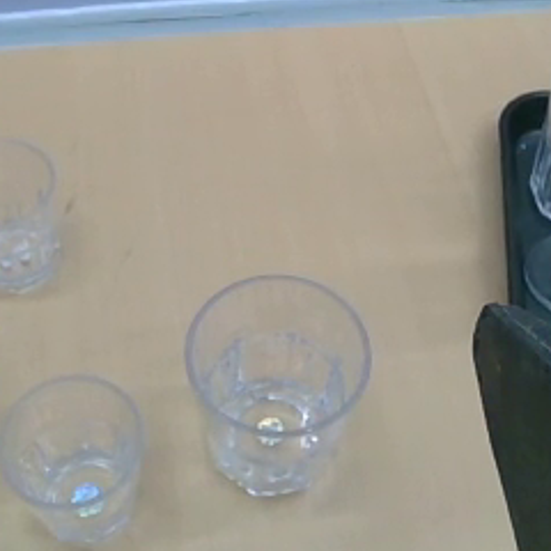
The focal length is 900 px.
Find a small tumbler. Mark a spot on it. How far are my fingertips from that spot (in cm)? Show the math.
Where the fingertips would meet: at (230, 322), depth ≈ 14.9 cm
Small tumbler: at (276, 354), depth ≈ 46.5 cm
Forward = object depth - fingertip depth = 46.5 - 14.9 = 31.6 cm
Right of the fingertips ≈ 1.1 cm
Down from the fingertips ≈ 5.1 cm
Straight-line distance = sqrt(forward^2 + right^2 + down^2) = sqrt(31.6^2 + 1.1^2 + 5.1^2) = 32.0 cm
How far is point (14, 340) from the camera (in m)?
0.504
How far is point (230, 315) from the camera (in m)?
0.434
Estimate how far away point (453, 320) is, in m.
0.522
